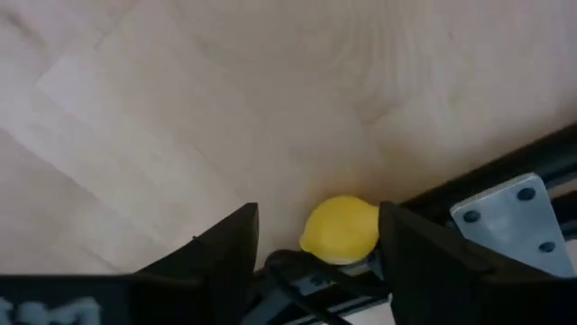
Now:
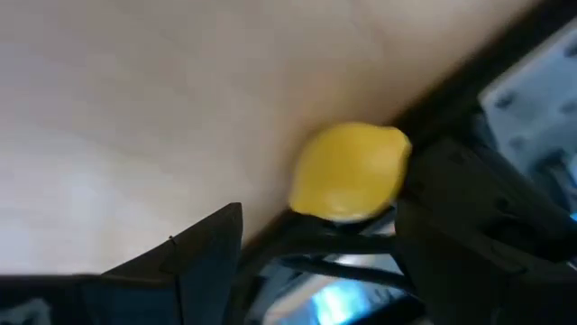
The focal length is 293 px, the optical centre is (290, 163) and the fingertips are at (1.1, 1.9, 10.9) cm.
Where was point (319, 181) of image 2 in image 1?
[322, 229]
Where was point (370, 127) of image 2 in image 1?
[361, 201]
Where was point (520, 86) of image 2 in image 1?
[482, 210]
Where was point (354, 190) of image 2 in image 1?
[344, 240]
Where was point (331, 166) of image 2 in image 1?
[332, 221]
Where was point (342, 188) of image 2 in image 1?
[335, 237]
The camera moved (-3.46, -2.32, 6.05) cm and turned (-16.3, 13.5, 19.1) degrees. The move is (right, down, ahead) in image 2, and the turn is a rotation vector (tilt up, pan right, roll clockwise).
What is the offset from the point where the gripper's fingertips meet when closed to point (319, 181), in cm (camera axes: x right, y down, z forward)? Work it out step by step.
Same point in image 1: (322, 229)
Lens distortion: small
Without the rotation = (322, 229) rotated by (16.3, -13.5, -19.1) degrees = (259, 143)
Parallax in x = 259 - 319 = -60 px
Pixels from centre = 259 - 290 = -31 px
Depth = (focal length · move right - pixels from centre · move ahead) / parallax = (293 · (-3.46) - (-31) · 6.05) / (-60) = (-1013.78 - (-187.55)) / (-60) = -826.23 / (-60) = 13.8 cm
Right of the camera = (x - centre x) · depth / focal length = (319 - 290) · 13.8 / 293 = 1.4 cm
Down from the camera = (y - centre y) · depth / focal length = (181 - 163) · 13.8 / 293 = 0.8 cm
From the fingertips = (right, down, depth) - fingertips = (1.4, 0.8, 13.8) - (1.1, 1.9, 10.9) = (0.3, -1.1, 2.9) cm
Between the fingers? no
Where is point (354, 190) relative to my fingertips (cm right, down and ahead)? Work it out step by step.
Same point in image 1: (344, 240)
Lens distortion: small
Without the rotation = (344, 240) rotated by (16.3, -13.5, -19.1) degrees = (282, 146)
Parallax in x = 282 - 354 = -72 px
Pixels from centre = 282 - 290 = -8 px
Depth = (focal length · move right - pixels from centre · move ahead) / parallax = (293 · (-3.46) - (-8) · 6.05) / (-72) = (-1013.78 - (-48.4)) / (-72) = -965.38 / (-72) = 13.4 cm
Right of the camera = (x - centre x) · depth / focal length = (354 - 290) · 13.4 / 293 = 2.9 cm
Down from the camera = (y - centre y) · depth / focal length = (190 - 163) · 13.4 / 293 = 1.2 cm
From the fingertips = (right, down, depth) - fingertips = (2.9, 1.2, 13.4) - (1.1, 1.9, 10.9) = (1.8, -0.7, 2.5) cm
Between the fingers? no
